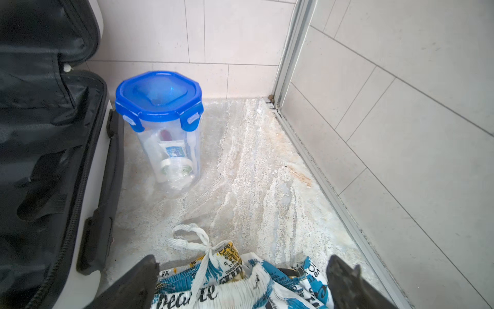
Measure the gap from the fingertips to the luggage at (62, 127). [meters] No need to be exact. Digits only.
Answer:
0.39
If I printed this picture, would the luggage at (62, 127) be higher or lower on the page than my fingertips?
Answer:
higher
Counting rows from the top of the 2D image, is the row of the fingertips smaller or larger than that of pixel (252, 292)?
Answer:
smaller
